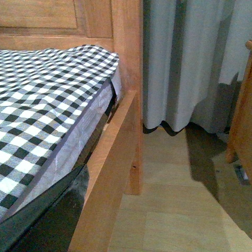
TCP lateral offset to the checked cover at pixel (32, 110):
left: 14 cm
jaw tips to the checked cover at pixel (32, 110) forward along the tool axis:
13 cm
